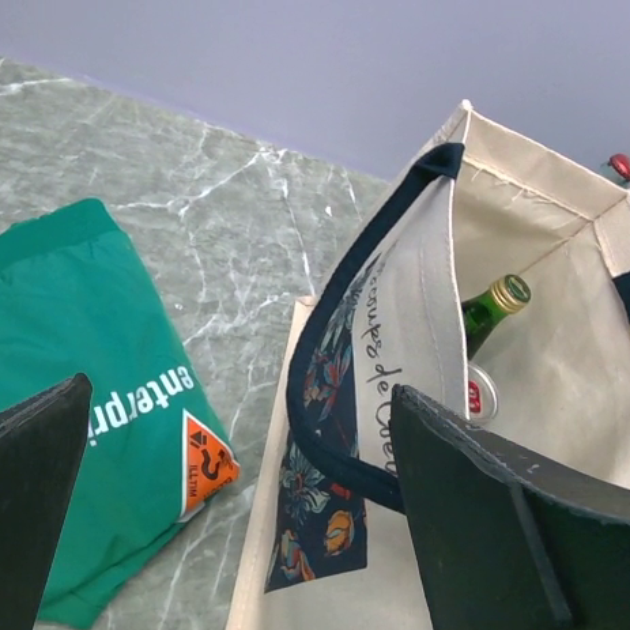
> Does the green bottle lie closer than 80 cm to the tips of the claw?
(A) No (B) Yes
B
> In this image, is the canvas bag at pixel (598, 388) less than 50 cm from the tips of the fingers?
(A) Yes (B) No
A
